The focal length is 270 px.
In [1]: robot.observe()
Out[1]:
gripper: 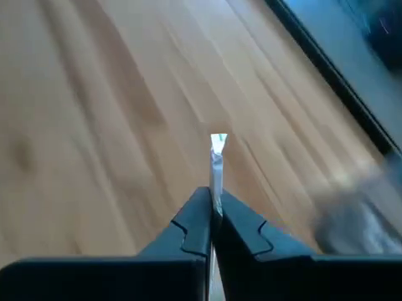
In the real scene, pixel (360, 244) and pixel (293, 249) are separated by 34.7 cm, point to point.
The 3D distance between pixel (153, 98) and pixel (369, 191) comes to 33.0 cm.
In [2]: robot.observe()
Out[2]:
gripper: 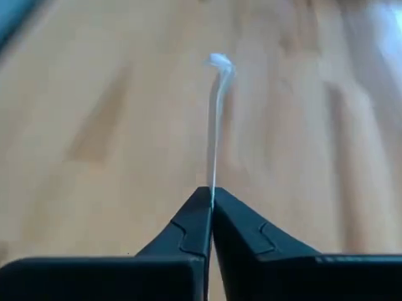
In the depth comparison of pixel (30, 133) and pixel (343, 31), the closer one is pixel (30, 133).
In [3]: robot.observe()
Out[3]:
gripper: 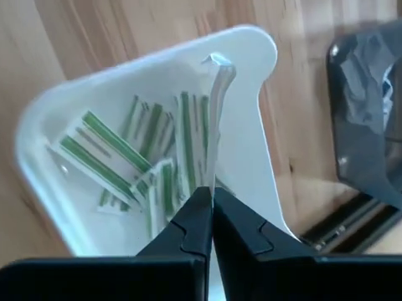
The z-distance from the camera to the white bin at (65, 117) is 17.5 cm.
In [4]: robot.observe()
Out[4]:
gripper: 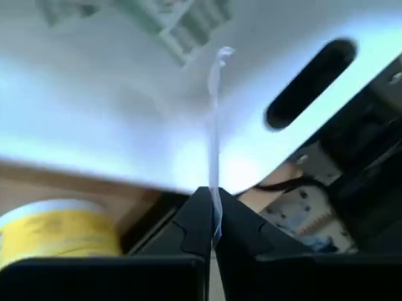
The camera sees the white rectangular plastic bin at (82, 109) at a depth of 17.1 cm.
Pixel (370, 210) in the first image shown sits 38.0 cm from the camera.
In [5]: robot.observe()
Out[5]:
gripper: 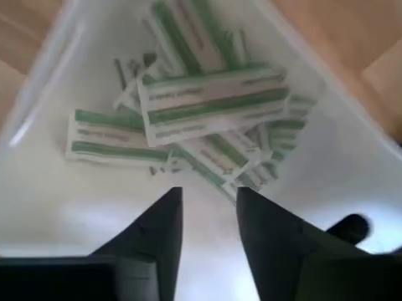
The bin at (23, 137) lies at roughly 16.5 cm from the camera.
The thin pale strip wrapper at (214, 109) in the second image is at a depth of 24.9 cm.
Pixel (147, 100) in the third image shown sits 20.0 cm from the camera.
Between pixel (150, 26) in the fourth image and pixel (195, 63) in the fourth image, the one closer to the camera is pixel (150, 26) in the fourth image.
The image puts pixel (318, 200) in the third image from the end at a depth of 33.7 cm.
